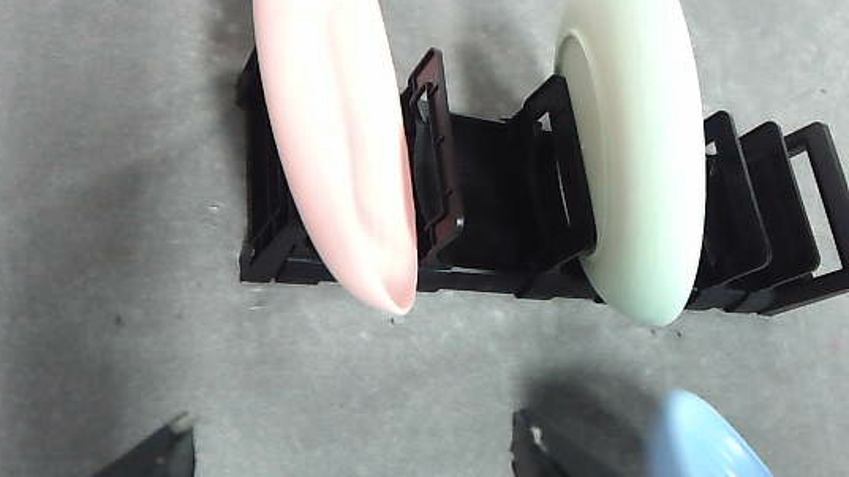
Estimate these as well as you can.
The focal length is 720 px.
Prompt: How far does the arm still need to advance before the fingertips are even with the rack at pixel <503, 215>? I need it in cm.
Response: 31.9 cm from the fingertips.

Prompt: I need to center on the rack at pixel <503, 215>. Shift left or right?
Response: Right!

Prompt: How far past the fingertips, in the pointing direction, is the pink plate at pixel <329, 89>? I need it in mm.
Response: Around 143 mm to go.

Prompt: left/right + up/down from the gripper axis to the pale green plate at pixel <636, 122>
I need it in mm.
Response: It's 117 mm to the right and 21 mm up.

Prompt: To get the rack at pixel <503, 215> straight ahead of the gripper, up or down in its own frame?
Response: For pointing at the rack at pixel <503, 215>, the required vertical shift in the gripper's own frame is down.

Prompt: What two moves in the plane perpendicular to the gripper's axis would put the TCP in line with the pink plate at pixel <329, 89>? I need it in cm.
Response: To line the gripper up with the pink plate at pixel <329, 89> in its own frame, it should move 1.0 cm to the left and 4.1 cm up.

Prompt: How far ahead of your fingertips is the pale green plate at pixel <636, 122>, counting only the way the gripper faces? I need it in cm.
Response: About 19.9 cm, forward only.

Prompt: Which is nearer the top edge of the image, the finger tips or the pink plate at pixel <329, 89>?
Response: The pink plate at pixel <329, 89> is nearer the top of the image than the finger tips.

